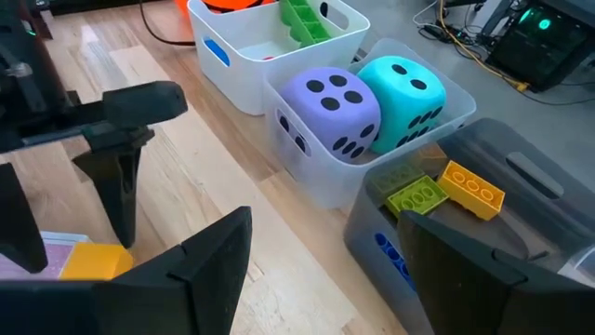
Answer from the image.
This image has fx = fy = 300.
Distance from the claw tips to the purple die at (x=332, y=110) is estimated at 17 centimetres.
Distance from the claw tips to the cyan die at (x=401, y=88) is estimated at 23 centimetres.
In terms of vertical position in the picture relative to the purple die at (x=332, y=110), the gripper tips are further down.
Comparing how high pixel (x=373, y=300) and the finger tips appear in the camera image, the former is lower.
